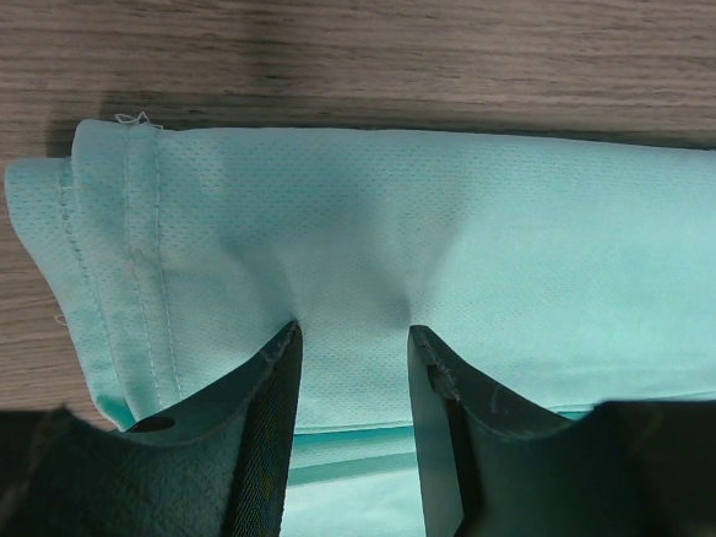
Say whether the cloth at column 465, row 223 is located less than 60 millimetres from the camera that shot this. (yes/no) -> no
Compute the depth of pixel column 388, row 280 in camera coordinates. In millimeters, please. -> 140
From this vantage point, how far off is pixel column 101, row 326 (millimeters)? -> 127
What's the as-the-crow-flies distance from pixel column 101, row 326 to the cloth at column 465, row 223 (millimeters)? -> 102
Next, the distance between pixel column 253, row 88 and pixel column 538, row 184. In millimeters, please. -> 80
